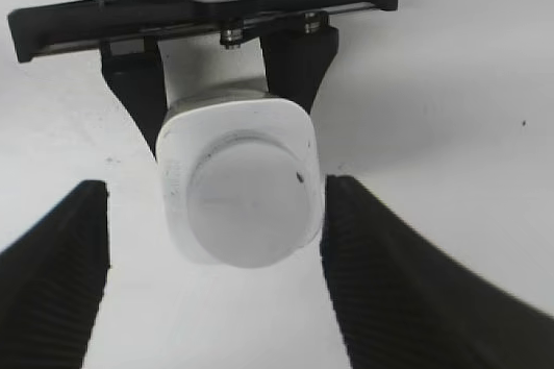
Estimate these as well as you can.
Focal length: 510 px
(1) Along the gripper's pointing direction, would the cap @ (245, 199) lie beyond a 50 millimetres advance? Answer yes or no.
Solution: No.
